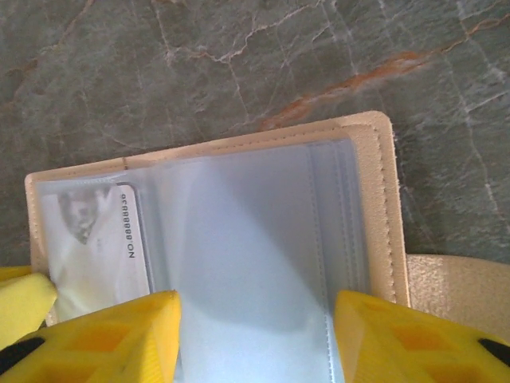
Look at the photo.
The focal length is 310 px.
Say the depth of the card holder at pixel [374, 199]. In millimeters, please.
85 millimeters
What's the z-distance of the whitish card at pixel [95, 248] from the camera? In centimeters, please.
12.6 centimeters
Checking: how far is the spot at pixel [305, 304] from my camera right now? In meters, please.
0.097 meters
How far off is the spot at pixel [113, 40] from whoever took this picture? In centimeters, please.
13.2 centimeters
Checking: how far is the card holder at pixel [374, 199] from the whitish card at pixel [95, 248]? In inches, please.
4.3 inches
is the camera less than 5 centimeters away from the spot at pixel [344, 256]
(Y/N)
N
